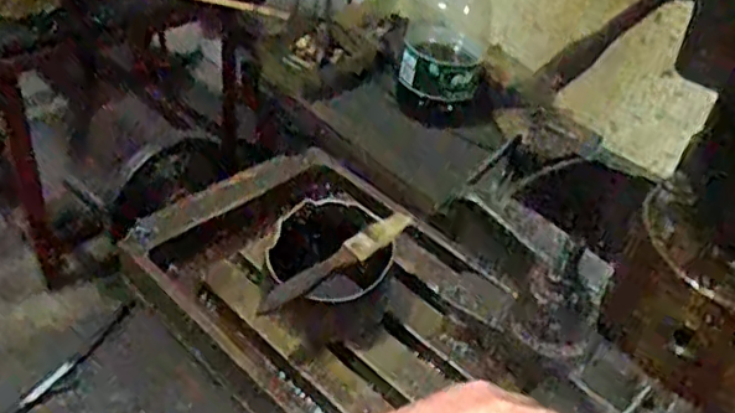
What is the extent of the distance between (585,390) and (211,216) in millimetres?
367

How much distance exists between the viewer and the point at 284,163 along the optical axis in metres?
0.75

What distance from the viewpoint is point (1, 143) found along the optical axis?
34.5 cm

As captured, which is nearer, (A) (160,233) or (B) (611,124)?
(A) (160,233)

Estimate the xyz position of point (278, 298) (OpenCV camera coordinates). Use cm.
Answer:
(-6.9, 7.1, 56.0)

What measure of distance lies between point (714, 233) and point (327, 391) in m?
0.30

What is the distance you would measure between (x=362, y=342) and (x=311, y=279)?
0.07 metres

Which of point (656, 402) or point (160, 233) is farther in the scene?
point (160, 233)

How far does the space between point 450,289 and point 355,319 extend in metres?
0.09

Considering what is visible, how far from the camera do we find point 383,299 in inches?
22.90

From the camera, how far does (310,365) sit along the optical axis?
0.55m

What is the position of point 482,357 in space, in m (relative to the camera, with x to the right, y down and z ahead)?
(0.091, 0.120, 0.578)

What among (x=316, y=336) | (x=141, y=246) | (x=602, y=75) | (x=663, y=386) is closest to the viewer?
(x=663, y=386)

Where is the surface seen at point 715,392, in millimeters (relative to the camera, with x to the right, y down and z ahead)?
(235, 126, 500)

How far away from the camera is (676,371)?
50.8 centimetres

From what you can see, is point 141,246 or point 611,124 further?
point 611,124

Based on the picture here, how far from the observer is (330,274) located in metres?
0.56

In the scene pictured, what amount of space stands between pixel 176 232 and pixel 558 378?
36.5 cm

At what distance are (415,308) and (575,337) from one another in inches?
5.03

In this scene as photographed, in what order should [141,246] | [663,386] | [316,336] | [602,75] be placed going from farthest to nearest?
[602,75] > [141,246] > [316,336] > [663,386]

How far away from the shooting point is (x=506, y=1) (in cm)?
168.1

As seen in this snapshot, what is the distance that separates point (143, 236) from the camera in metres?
0.64

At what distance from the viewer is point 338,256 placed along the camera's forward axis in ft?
1.86
